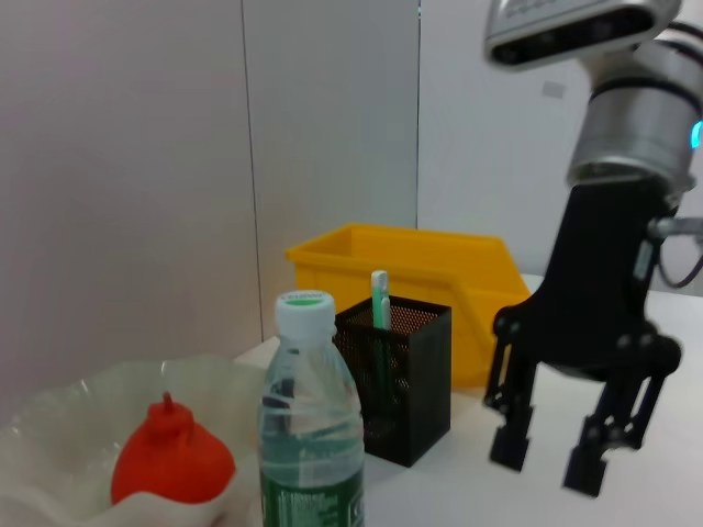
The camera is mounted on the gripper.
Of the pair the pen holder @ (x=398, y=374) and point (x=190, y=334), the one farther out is point (x=190, y=334).
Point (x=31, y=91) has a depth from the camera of 48.4 cm.
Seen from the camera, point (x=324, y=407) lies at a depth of 34.8 cm.
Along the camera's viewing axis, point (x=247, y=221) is 71.1 cm out.
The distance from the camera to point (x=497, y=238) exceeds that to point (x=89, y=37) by 18.3 cm.
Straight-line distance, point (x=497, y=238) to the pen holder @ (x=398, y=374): 26.3 cm.
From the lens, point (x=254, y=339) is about 75.1 cm away.
